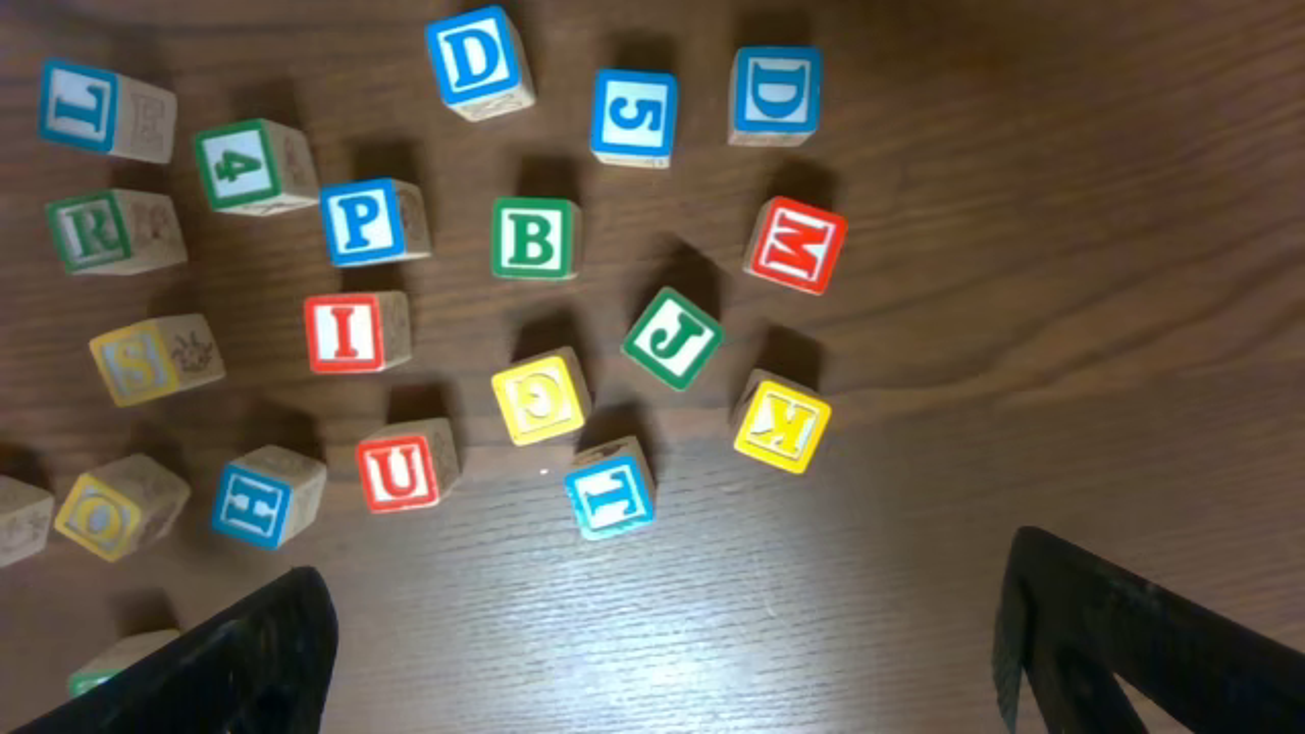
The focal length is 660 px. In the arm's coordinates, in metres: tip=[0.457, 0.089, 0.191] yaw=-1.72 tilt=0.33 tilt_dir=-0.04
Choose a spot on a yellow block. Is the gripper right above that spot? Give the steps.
Yellow block: pixel (781, 429)
Spot straight below the gripper: (665, 400)
Error right in the image ≈ 0.045 m
Error up in the image ≈ -0.006 m
Image right, in the arm's axes = (cos(yaw), sin(yaw)) = (cos(-1.72), sin(-1.72)) = (-0.149, -0.989)
Image up, in the arm's axes = (-sin(yaw), cos(yaw)) = (0.989, -0.149)
Move = error right * image right + error up * image up = 0.045 * (-0.149, -0.989) + (-0.006) * (0.989, -0.149) = (-0.013, -0.044) m
New position = tip + move = (0.457, 0.089) + (-0.013, -0.044) = (0.444, 0.045) m
Length of the move = sqrt((-0.013)^2 + (-0.044)^2) = 0.046 m
Lined up (within 0.02 m)? 0.046 >= 0.02, so no
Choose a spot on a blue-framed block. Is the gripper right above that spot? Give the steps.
Blue-framed block: pixel (102, 80)
Spot straight below the gripper: (665, 400)
Error right in the image ≈ -0.215 m
Error up in the image ≈ 0.127 m
Image right, in the arm's axes = (cos(yaw), sin(yaw)) = (cos(-1.72), sin(-1.72)) = (-0.149, -0.989)
Image up, in the arm's axes = (-sin(yaw), cos(yaw)) = (0.989, -0.149)
Move = error right * image right + error up * image up = -0.215 * (-0.149, -0.989) + 0.127 * (0.989, -0.149) = (0.158, 0.194) m
New position = tip + move = (0.457, 0.089) + (0.158, 0.194) = (0.615, 0.283) m
Length of the move = sqrt(0.158^2 + 0.194^2) = 0.250 m
Lined up (within 0.02 m)? 0.250 >= 0.02, so no
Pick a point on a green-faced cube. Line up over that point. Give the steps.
Green-faced cube: pixel (255, 155)
Spot straight below the gripper: (665, 400)
Error right in the image ≈ -0.157 m
Error up in the image ≈ 0.099 m
Image right, in the arm's axes = (cos(yaw), sin(yaw)) = (cos(-1.72), sin(-1.72)) = (-0.149, -0.989)
Image up, in the arm's axes = (-sin(yaw), cos(yaw)) = (0.989, -0.149)
Move = error right * image right + error up * image up = -0.157 * (-0.149, -0.989) + 0.099 * (0.989, -0.149) = (0.121, 0.141) m
New position = tip + move = (0.457, 0.089) + (0.121, 0.141) = (0.578, 0.230) m
Length of the move = sqrt(0.121^2 + 0.141^2) = 0.186 m
Lined up before the move (within 0.02 m)? 0.186 >= 0.02, so no
